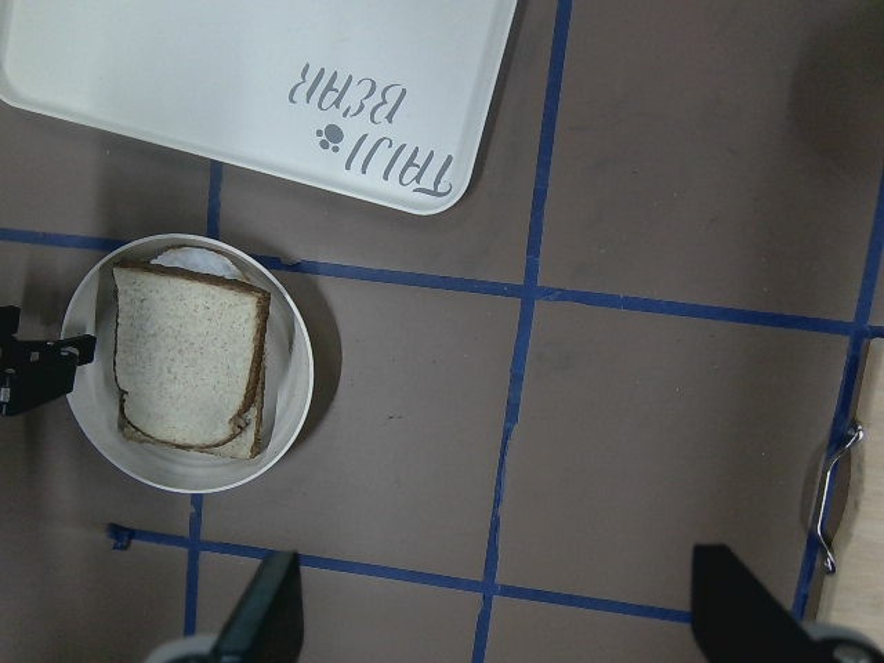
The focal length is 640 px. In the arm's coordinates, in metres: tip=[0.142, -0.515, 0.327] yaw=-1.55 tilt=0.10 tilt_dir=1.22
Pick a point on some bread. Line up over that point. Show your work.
Bread: pixel (191, 328)
Where the gripper would land: (500, 374)
Gap right in the image ≈ -0.221 m
Gap up in the image ≈ 0.041 m
Image right, in the arm's axes = (cos(yaw), sin(yaw)) = (cos(-1.55), sin(-1.55)) = (0.021, -1.000)
Image up, in the arm's axes = (-sin(yaw), cos(yaw)) = (1.000, 0.021)
Move = gap right · image right + gap up · image up = -0.221 · (0.021, -1.000) + 0.041 · (1.000, 0.021) = (0.036, 0.222) m
New position = tip + move = (0.142, -0.515) + (0.036, 0.222) = (0.178, -0.293) m
Length of the move = √(0.036² + 0.222²) = 0.225 m
Lined up to begin with (within 0.02 m)? 0.225 ≥ 0.02, so no
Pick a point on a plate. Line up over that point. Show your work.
Plate: pixel (167, 468)
Where the gripper would land: (500, 374)
Gap right in the image ≈ -0.264 m
Gap up in the image ≈ -0.073 m
Image right, in the arm's axes = (cos(yaw), sin(yaw)) = (cos(-1.55), sin(-1.55)) = (0.021, -1.000)
Image up, in the arm's axes = (-sin(yaw), cos(yaw)) = (1.000, 0.021)
Move = gap right · image right + gap up · image up = -0.264 · (0.021, -1.000) + (-0.073) · (1.000, 0.021) = (-0.079, 0.262) m
New position = tip + move = (0.142, -0.515) + (-0.079, 0.262) = (0.063, -0.253) m
Length of the move = √((-0.079)² + 0.262²) = 0.274 m
Lined up to begin with (within 0.02 m)? 0.274 ≥ 0.02, so no
